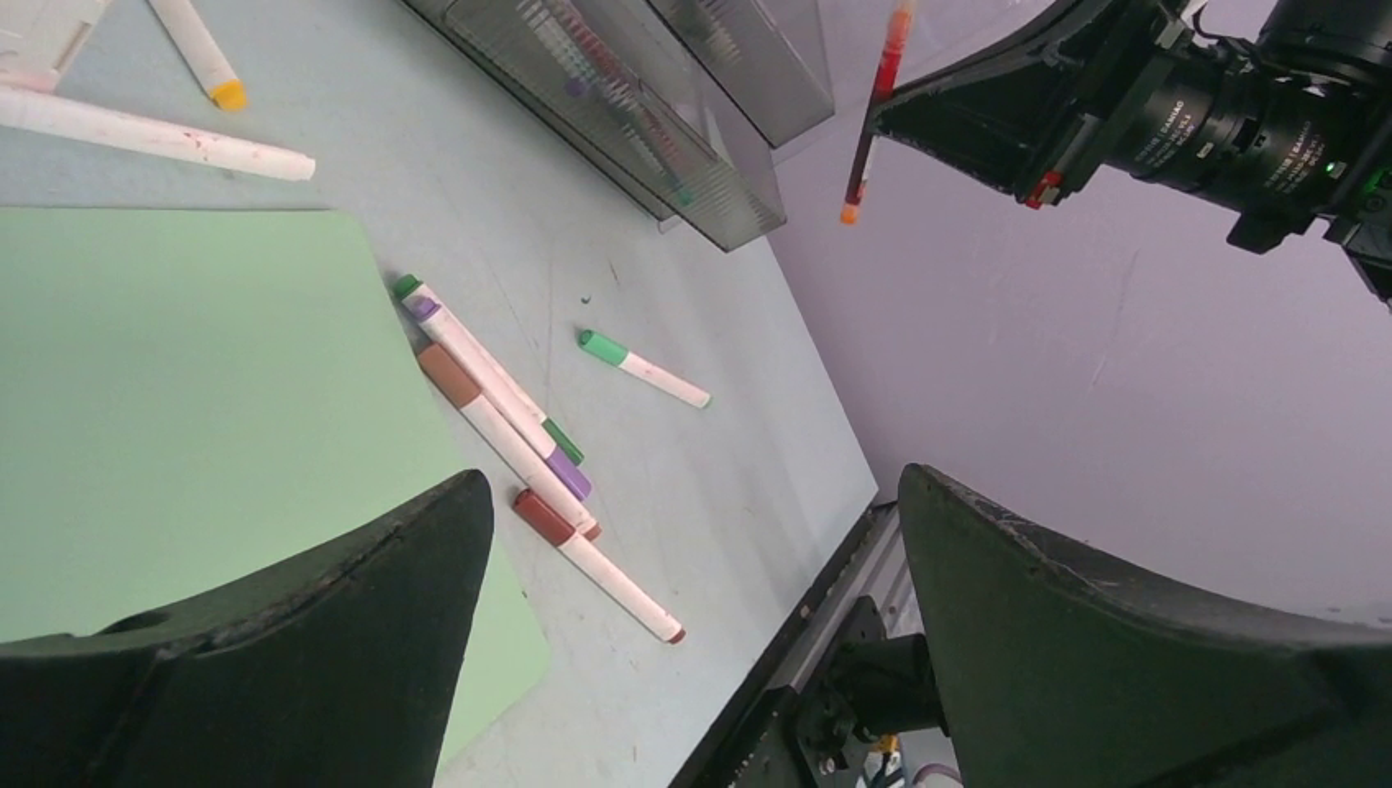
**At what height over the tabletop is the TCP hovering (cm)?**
16.5 cm

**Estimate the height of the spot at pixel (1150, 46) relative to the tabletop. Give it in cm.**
30.8 cm

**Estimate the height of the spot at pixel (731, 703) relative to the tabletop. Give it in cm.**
0.0 cm

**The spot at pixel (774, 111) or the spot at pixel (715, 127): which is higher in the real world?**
The spot at pixel (774, 111)

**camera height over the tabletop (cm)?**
24.4 cm

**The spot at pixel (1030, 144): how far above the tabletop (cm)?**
25.4 cm

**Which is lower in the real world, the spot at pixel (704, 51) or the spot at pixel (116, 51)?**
The spot at pixel (116, 51)

